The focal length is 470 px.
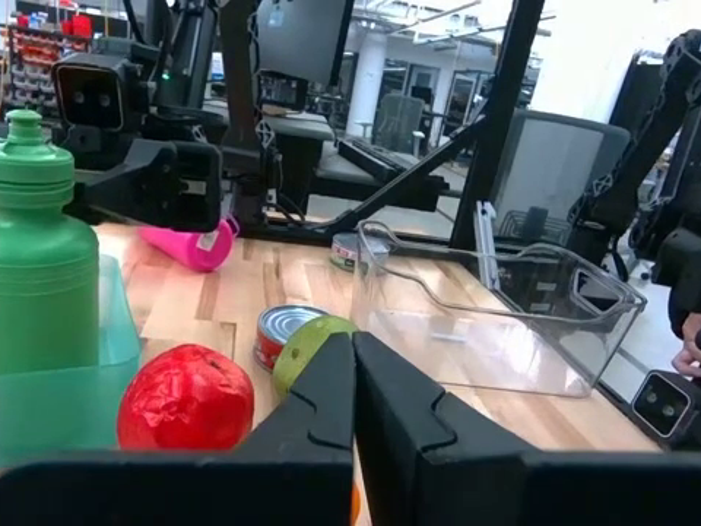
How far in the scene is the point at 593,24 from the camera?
13.013 feet

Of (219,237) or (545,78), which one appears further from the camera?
(545,78)

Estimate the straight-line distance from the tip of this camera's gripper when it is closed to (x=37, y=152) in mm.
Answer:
219

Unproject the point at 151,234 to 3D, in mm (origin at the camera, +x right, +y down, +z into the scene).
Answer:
(-261, -37, 597)

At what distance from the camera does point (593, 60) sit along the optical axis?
4009 mm

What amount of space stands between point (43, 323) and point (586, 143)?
2.116m

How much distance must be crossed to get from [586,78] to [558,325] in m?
4.325

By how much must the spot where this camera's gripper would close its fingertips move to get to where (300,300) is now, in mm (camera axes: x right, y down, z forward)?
(-61, 24, 449)

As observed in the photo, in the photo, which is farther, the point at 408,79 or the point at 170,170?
the point at 408,79

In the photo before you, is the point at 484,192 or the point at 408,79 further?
the point at 408,79

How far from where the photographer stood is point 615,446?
40.5cm

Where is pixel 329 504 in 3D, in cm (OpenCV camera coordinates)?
(-0.2, 1.9, 3.6)

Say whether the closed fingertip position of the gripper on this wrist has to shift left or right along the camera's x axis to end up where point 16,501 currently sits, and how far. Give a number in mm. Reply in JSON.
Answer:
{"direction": "left", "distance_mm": 26}

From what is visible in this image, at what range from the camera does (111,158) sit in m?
0.317

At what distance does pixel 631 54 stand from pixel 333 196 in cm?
385.8

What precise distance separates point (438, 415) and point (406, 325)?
1.176ft

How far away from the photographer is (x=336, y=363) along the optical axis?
87 millimetres

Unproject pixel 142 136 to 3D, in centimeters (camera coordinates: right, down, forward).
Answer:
(-16.3, -9.9, 35.7)

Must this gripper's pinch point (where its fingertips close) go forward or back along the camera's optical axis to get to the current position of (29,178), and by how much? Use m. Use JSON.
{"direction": "forward", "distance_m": 0.116}

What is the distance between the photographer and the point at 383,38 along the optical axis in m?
4.173

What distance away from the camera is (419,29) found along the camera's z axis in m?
4.211

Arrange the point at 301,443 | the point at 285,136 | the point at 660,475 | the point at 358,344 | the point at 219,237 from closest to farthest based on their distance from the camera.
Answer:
the point at 660,475 → the point at 301,443 → the point at 358,344 → the point at 219,237 → the point at 285,136

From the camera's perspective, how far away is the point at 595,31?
3967mm

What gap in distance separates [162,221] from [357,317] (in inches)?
10.15

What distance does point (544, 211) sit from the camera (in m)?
2.030

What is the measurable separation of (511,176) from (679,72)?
1.388 m

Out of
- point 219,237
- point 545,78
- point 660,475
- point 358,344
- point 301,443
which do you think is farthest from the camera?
point 545,78
